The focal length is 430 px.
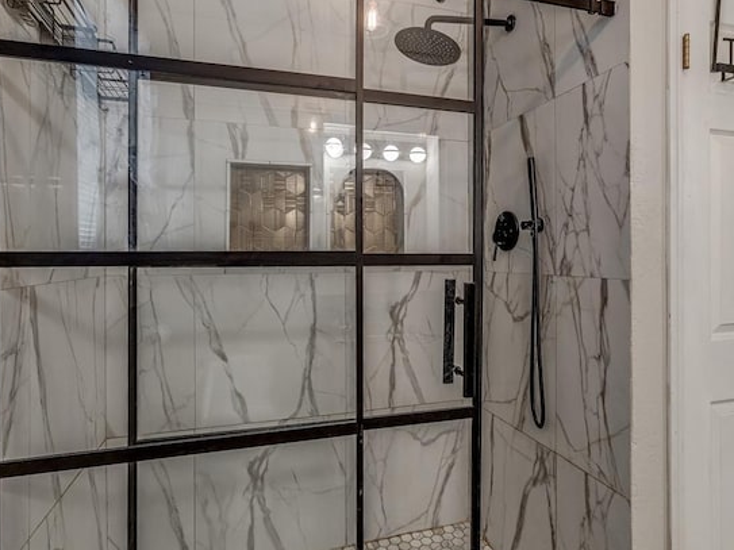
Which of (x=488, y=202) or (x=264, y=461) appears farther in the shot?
(x=488, y=202)

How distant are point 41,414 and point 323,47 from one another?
130 cm

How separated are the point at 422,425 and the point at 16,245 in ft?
3.85

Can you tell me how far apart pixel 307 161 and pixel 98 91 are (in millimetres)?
606

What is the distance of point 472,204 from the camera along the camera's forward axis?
1.35m

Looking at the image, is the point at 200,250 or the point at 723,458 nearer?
the point at 200,250

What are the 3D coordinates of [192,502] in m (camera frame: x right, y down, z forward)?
(-0.57, 0.74, 1.46)

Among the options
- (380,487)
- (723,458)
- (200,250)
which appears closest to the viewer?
(200,250)

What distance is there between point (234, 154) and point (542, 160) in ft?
3.87

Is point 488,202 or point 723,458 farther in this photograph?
point 488,202

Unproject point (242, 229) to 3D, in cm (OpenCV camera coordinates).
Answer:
(-38, -14, 131)

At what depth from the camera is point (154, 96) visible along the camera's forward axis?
125cm

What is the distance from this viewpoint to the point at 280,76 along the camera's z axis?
3.89 feet

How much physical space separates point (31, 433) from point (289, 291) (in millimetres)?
722

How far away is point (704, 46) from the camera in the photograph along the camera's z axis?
133cm

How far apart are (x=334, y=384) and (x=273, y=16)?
1252 mm

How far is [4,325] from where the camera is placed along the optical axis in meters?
1.00

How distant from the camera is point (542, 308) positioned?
173cm

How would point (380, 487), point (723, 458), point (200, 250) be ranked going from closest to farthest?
point (200, 250)
point (723, 458)
point (380, 487)

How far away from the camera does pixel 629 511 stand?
4.37 ft

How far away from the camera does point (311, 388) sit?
4.66ft

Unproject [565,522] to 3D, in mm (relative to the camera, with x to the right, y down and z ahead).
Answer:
(735, 909, 1610)

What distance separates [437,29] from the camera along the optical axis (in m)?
1.49
